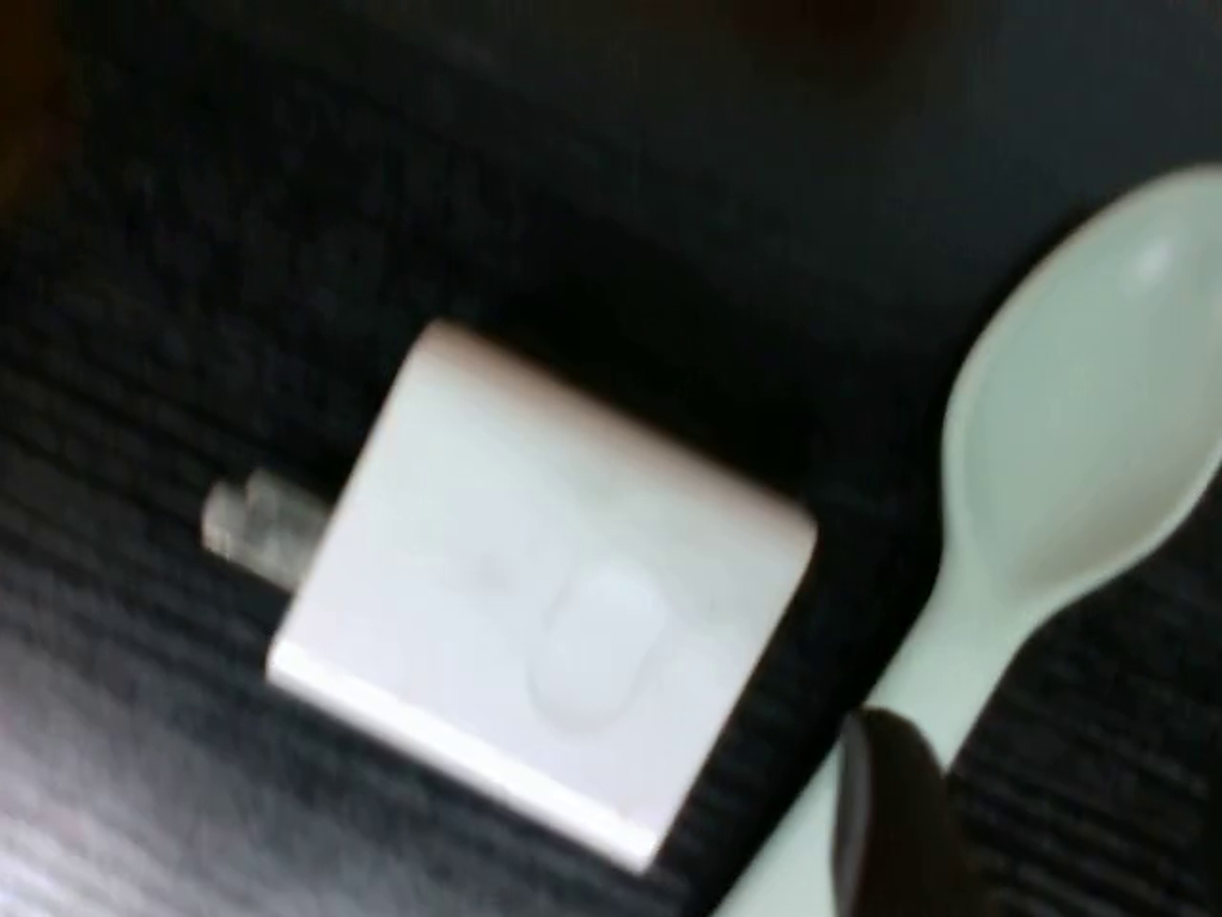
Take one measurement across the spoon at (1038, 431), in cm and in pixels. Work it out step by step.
Real size ≈ 3.7 cm
Edges: (961, 373), (1169, 532)
Apparent size = √((1169 - 961)² + (532 - 373)²) = 262 px
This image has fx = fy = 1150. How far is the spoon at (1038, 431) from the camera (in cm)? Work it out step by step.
Distance = focal length · real size / apparent size = 1150 · 3.7 / 262 = 16.2 cm
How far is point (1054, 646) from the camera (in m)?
0.169
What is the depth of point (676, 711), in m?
0.143
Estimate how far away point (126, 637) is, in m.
0.176
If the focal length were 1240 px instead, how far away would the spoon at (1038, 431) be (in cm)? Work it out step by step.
Distance = focal length · real size / apparent size = 1240 · 3.7 / 262 = 17.5 cm
